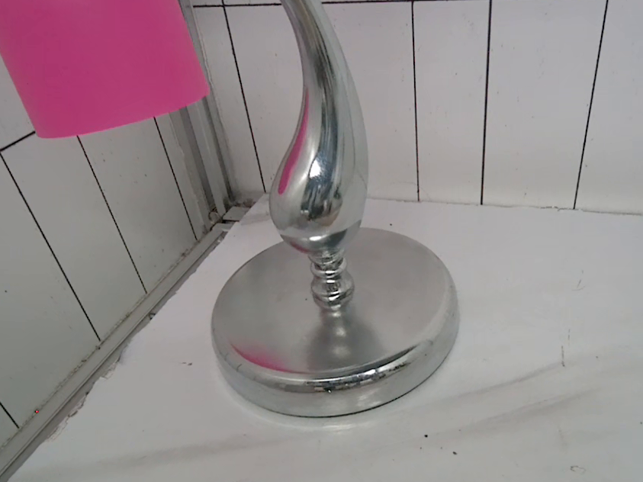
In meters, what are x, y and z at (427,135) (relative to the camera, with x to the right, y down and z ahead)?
(0.093, -0.081, 0.445)

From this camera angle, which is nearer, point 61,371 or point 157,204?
point 61,371

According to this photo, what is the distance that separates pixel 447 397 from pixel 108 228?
0.296m

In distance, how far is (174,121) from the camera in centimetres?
47.9

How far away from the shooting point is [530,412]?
23.6 cm

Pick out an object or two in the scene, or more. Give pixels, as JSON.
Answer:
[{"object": "silver glass rack", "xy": [329, 319]}, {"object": "pink wine glass", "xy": [76, 3]}]

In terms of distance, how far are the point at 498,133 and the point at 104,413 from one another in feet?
1.115

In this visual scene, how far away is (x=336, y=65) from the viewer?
0.879 feet

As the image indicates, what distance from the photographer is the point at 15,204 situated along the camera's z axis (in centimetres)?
36.0

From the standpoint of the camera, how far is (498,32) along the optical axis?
0.392 metres

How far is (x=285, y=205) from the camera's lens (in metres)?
0.284

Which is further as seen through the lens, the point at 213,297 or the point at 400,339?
the point at 213,297

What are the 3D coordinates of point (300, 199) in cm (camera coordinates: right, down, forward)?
(-0.9, -1.9, 27.9)

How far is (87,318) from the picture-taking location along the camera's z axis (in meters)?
0.404

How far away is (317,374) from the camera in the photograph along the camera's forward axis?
268 mm

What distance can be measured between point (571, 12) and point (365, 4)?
15.0cm

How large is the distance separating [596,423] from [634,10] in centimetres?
27.3

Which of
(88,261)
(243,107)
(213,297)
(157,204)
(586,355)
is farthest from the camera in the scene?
(243,107)
